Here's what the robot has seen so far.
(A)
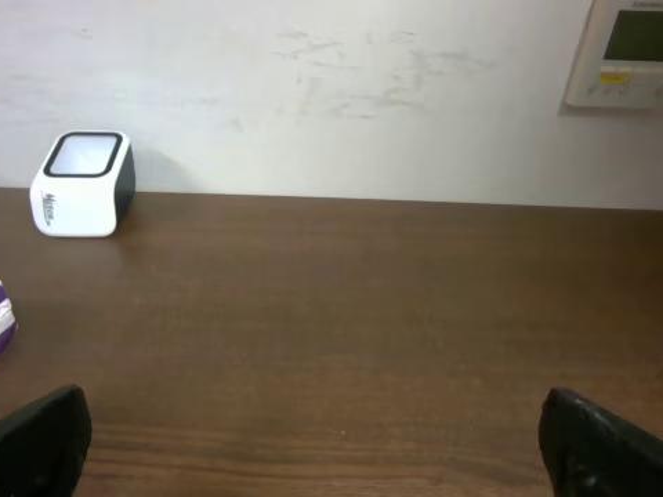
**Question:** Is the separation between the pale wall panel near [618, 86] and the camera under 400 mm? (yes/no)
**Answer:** No.

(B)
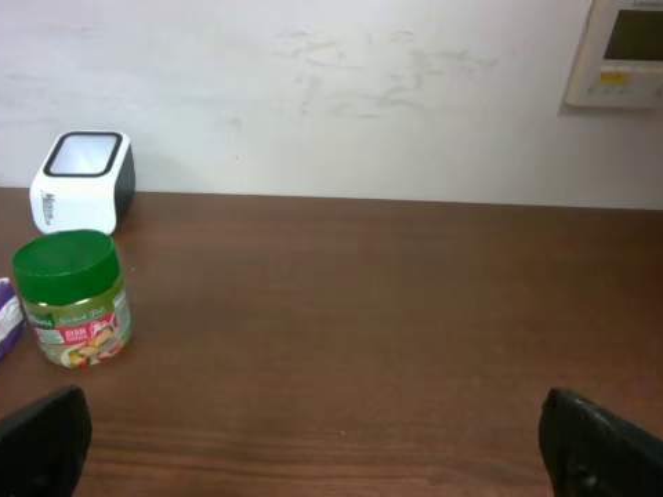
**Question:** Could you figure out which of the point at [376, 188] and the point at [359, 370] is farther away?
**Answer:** The point at [376, 188].

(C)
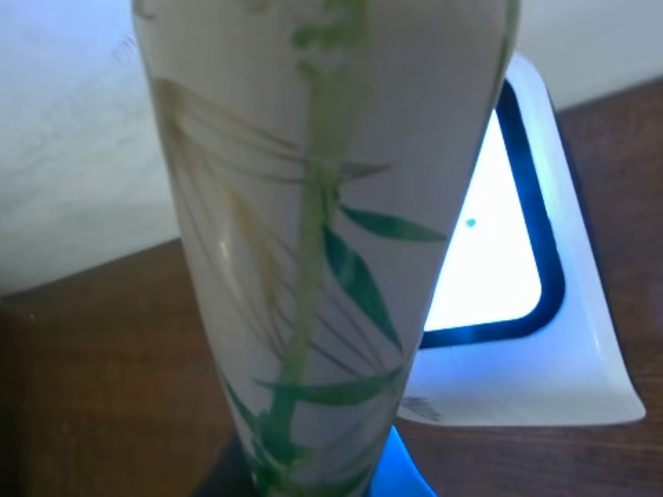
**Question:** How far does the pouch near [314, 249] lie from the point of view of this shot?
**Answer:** 58 mm.

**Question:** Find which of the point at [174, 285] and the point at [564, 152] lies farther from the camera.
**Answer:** The point at [174, 285].

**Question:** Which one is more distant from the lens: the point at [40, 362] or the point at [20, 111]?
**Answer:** The point at [40, 362].

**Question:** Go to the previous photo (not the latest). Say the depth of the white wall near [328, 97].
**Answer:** 567 mm.

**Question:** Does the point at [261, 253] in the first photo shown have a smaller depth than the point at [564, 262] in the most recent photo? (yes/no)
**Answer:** No.

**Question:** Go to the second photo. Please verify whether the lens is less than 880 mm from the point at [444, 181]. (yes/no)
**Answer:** Yes.

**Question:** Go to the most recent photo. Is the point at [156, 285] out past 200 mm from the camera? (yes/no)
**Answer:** Yes.

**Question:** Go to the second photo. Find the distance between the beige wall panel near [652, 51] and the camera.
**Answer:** 554 mm.

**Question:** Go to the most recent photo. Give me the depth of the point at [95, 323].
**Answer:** 430 mm.

